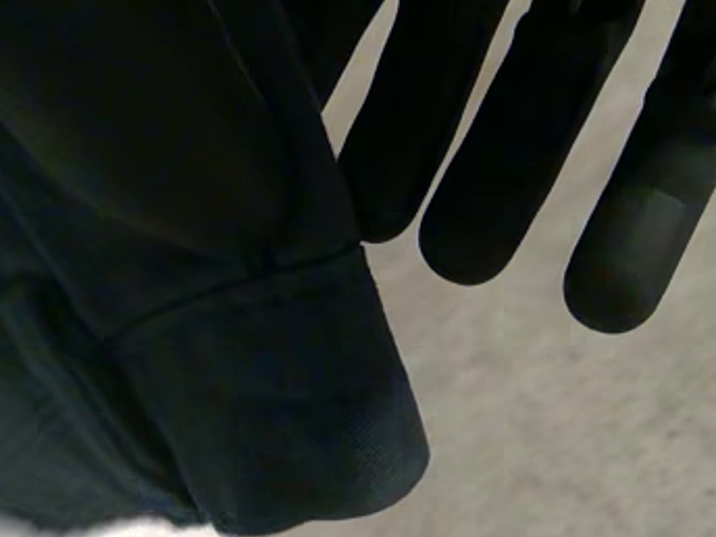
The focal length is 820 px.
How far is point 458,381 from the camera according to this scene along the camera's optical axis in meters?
0.68

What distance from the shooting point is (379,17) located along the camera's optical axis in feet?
2.35

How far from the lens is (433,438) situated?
678mm

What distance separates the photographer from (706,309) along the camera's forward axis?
2.027 feet

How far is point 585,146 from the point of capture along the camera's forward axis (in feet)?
2.15

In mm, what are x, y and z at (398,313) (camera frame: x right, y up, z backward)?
(35, -38, -697)

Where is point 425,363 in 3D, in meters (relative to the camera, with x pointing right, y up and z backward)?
(0.057, -0.080, -0.685)

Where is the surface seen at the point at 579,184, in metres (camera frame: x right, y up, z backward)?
(0.176, 0.067, -0.655)

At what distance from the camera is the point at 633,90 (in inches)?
25.49

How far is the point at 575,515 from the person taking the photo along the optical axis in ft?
2.09

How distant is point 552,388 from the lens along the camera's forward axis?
2.134 feet

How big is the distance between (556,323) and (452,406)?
4.29 inches

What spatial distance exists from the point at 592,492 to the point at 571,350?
112 millimetres

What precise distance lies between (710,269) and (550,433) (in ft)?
0.58

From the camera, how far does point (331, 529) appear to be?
0.70 m
